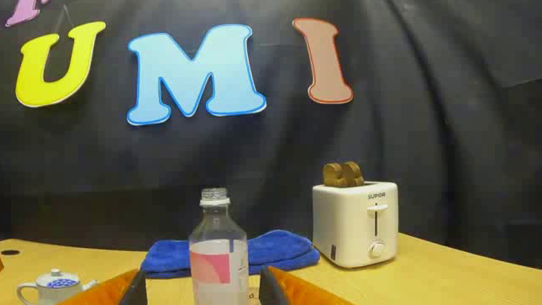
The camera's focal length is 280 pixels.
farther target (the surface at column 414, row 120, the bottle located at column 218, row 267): The surface at column 414, row 120.
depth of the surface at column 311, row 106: 66.4 centimetres.
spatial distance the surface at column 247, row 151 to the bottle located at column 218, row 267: 41.7 centimetres.
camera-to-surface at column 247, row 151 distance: 60.9 centimetres.
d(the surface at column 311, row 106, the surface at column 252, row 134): 17.6 centimetres.
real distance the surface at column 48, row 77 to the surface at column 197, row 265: 72.6 centimetres.
